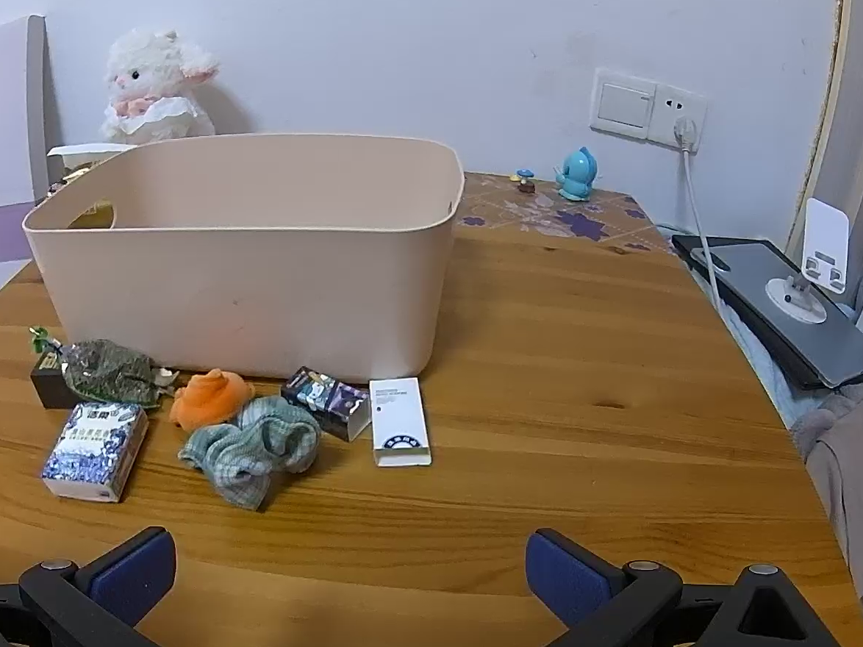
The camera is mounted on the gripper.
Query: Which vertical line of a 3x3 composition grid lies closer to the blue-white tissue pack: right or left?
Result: left
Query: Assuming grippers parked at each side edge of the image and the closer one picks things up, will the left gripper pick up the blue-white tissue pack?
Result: yes
